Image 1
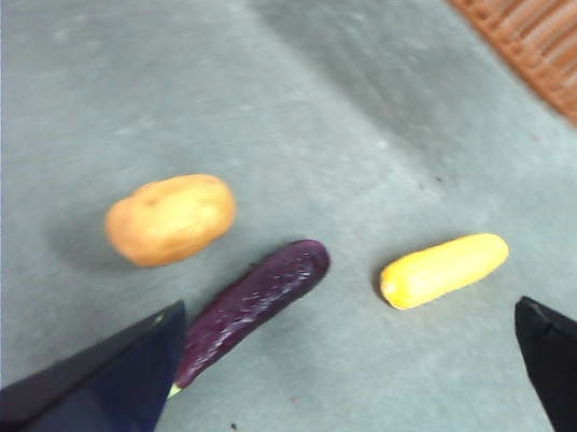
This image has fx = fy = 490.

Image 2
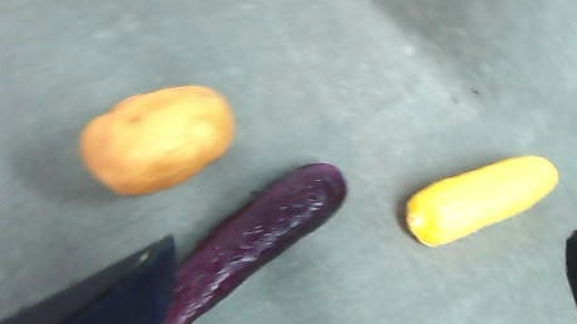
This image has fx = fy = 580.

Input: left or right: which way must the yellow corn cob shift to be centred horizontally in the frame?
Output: Left
